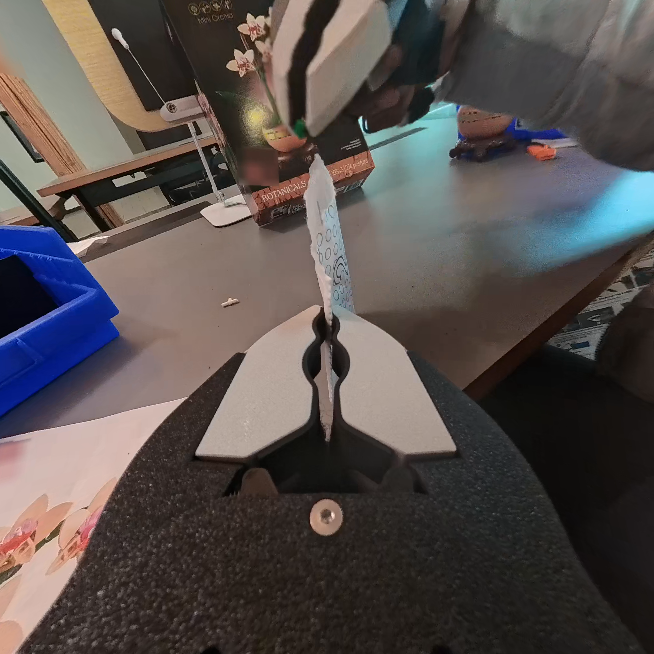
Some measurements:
The table seen at (442, 248) is how far from the surface at (615, 539), in inches? Reply in plain English.
Answer:
The distance separating the surface at (615, 539) and the table seen at (442, 248) is roughly 8.9 inches.
depth of the white paper bag seen at (329, 244)
Answer in inches. Reply in plain English.
Answer:
The distance from the camera to the white paper bag seen at (329, 244) is 4.7 inches.
The blue bin seen at (52, 318) is how far from the camera, in inches? Reply in plain English.
Answer:
In camera coordinates, the blue bin seen at (52, 318) has a depth of 8.3 inches.
What's the z-distance of the surface at (557, 144) from the camera, in inches? Reply in plain English.
Answer:
The surface at (557, 144) appears at a camera distance of 15.9 inches.
